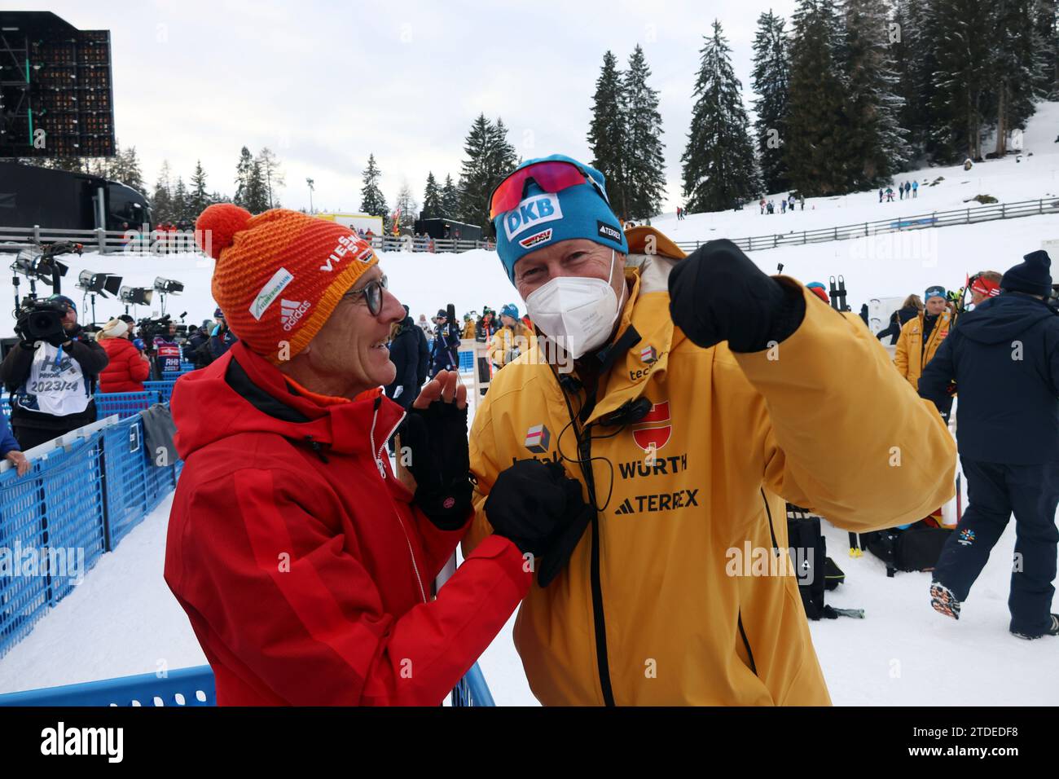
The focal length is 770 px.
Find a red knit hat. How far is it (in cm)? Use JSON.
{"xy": [279, 274], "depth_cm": 119.0}
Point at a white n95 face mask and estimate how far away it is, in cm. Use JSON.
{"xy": [575, 310], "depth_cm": 122.8}
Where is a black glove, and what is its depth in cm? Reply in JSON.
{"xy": [731, 300], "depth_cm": 83.0}
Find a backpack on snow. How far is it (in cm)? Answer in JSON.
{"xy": [812, 563], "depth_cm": 292.6}
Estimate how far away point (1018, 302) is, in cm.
276.3
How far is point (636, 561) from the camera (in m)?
1.132
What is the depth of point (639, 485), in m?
1.138
